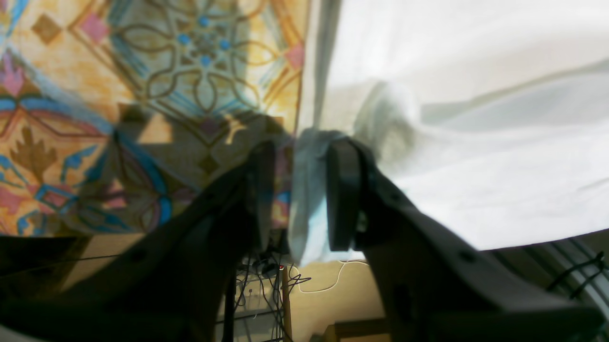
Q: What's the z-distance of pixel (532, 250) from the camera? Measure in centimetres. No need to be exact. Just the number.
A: 22
